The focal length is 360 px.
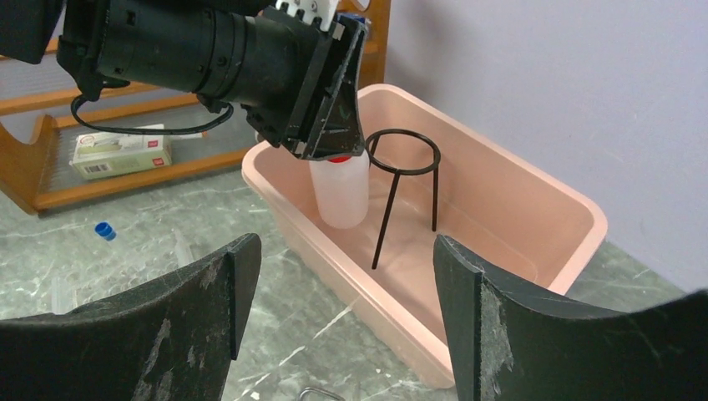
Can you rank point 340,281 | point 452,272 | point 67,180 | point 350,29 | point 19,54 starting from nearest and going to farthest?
point 452,272 < point 19,54 < point 350,29 < point 340,281 < point 67,180

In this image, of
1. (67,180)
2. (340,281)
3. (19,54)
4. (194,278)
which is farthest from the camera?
(67,180)

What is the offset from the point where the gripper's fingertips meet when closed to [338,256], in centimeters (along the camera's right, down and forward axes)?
(-1.1, 2.6, 13.1)

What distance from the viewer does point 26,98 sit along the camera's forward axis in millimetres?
375

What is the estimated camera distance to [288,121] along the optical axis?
240 millimetres

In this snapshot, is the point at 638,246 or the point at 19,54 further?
the point at 638,246

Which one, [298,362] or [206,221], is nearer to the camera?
[298,362]

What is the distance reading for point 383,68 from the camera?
0.496m

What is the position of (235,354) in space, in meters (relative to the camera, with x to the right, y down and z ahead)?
(-0.043, 0.053, 0.122)

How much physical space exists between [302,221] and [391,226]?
0.650 ft

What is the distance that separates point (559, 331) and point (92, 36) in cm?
21.4

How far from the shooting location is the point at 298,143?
0.829 feet

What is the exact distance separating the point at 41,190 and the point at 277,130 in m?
0.435

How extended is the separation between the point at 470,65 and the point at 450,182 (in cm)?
19.9

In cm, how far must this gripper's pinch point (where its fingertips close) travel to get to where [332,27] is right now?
14.5

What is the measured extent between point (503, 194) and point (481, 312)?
320mm

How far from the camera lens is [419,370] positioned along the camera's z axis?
0.338 metres

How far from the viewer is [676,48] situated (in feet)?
1.104

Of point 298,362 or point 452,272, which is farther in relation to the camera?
point 298,362

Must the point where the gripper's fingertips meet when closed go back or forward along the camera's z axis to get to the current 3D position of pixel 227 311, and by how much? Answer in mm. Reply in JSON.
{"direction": "back", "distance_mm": 34}

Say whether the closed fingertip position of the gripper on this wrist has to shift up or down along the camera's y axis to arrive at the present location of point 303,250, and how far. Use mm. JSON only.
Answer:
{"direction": "down", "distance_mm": 38}

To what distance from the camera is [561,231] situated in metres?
0.348

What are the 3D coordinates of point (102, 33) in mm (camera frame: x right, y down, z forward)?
(-119, -76, 164)

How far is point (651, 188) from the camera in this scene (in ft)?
1.347

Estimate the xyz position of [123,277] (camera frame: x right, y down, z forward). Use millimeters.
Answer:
(-278, 92, 420)

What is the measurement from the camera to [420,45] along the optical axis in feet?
1.873

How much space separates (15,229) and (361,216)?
1.467ft
